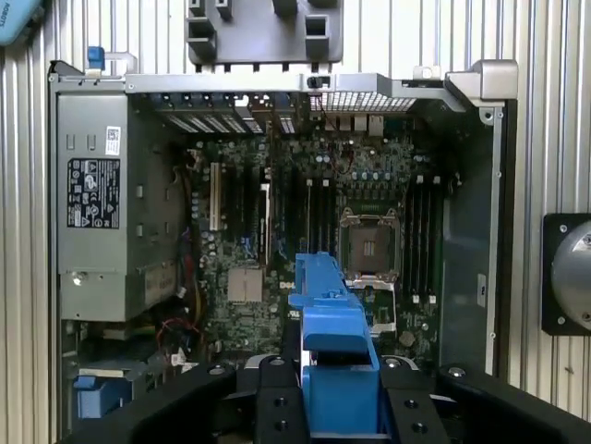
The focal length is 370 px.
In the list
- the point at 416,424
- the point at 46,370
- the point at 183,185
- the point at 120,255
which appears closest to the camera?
the point at 416,424

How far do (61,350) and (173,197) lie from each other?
7.72 inches

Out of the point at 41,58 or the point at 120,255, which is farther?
the point at 41,58

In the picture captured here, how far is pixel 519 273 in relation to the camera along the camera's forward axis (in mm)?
490

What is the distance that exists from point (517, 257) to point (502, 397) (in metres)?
0.458

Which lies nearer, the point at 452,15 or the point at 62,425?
the point at 62,425

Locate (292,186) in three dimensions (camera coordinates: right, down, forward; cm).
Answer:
(-0.4, -5.2, 47.1)

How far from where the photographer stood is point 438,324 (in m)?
0.469

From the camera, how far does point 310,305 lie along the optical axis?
0.139 m

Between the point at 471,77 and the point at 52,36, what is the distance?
1.773ft

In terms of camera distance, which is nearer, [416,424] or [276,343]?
[416,424]

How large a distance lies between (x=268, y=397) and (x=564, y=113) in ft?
1.831

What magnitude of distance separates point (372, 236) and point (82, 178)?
0.329 meters

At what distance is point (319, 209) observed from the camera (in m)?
0.470

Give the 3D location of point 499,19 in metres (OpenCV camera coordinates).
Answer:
(0.270, -0.274, 0.478)

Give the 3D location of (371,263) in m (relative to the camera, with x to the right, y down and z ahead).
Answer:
(0.098, 0.046, 0.470)

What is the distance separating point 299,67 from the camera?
1.605 feet

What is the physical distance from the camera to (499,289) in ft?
1.078

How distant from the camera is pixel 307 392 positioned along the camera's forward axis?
0.110 meters

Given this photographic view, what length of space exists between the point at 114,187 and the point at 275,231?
197 millimetres

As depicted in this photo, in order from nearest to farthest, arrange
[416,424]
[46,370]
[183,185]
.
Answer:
[416,424] → [183,185] → [46,370]

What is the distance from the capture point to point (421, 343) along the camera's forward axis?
0.473m

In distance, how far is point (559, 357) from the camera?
0.492m
